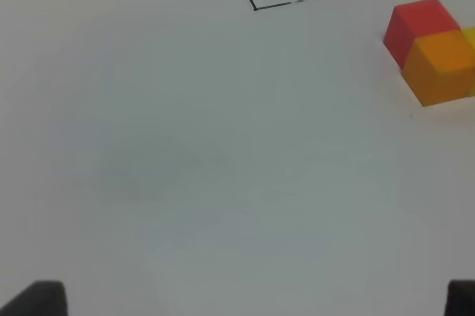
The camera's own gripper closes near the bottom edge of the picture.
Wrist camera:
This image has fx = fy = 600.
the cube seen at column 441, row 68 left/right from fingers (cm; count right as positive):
14.4
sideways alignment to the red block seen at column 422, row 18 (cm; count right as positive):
14.0
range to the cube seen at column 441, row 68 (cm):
44.3
